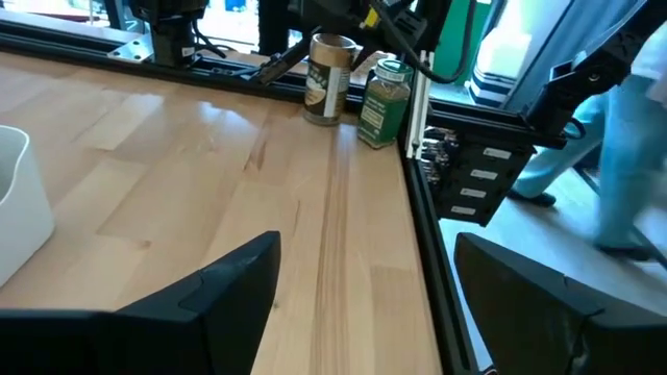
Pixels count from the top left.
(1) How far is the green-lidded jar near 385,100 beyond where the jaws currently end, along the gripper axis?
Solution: Along the tool axis, the green-lidded jar near 385,100 sits beyond the tool tip by 0.335 meters.
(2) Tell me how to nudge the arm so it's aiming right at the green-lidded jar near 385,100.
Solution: The in-plane displacement between the gripper axis and the green-lidded jar near 385,100 amounts to 0.049 meters right and 0.018 meters up.
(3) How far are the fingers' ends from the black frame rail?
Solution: The Euclidean distance from the gripper fingertips to the black frame rail is 0.280 meters.
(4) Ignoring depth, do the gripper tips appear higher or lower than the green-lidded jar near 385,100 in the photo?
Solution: In the photo, the gripper tips appear lower than the green-lidded jar near 385,100.
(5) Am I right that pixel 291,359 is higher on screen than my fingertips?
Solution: No.
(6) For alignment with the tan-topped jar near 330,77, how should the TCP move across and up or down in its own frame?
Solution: Lining up the fingers on the tan-topped jar near 330,77 means moving them 0.019 meters left and 0.045 meters up.
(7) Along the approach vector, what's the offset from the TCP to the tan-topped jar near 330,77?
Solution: Along the tool axis, the tan-topped jar near 330,77 sits beyond the tool tip by 0.360 meters.
